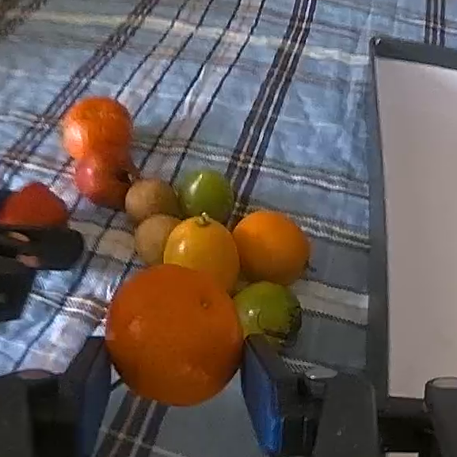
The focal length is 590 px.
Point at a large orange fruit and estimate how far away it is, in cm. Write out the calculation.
Location: (173, 328)
Edges: (161, 400), (187, 268)
Size in pixels = √((187 - 161)² + (400 - 268)²) = 135 px
Real size ≈ 3.2 cm
Distance = focal length · real size / size in pixels = 590 · 3.2 / 135 = 14.0 cm
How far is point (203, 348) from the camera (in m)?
0.131
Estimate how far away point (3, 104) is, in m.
0.368
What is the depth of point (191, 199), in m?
0.268
